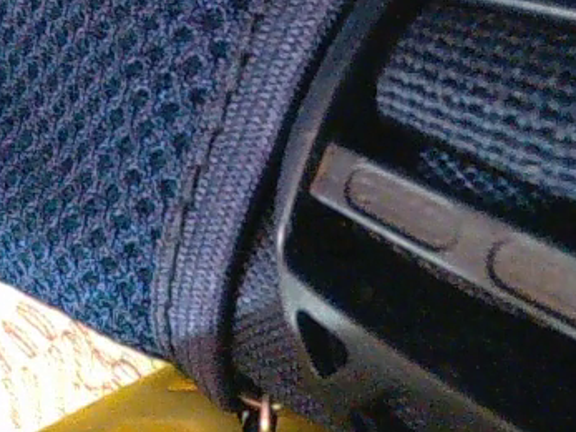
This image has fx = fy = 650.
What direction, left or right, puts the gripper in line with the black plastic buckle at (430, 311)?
Hmm, right.
